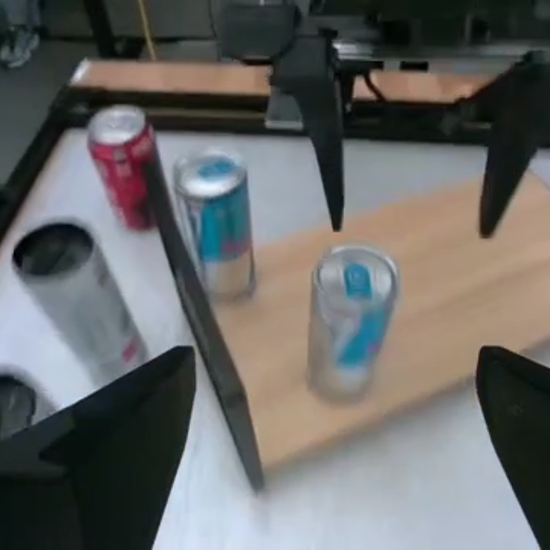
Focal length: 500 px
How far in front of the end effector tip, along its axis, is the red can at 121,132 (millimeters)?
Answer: 393 mm.
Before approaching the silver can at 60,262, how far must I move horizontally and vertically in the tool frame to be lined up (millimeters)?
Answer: Left by 164 mm and down by 47 mm.
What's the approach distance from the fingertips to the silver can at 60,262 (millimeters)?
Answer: 220 mm.
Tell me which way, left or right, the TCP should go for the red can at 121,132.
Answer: Left.
